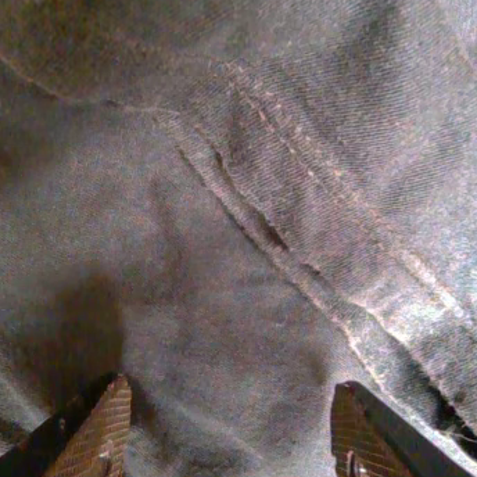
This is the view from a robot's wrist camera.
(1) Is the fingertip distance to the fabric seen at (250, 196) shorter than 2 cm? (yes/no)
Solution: No
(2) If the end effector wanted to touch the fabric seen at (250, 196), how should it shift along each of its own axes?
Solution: 0.5 cm to the right, 3.5 cm up, 2.8 cm forward
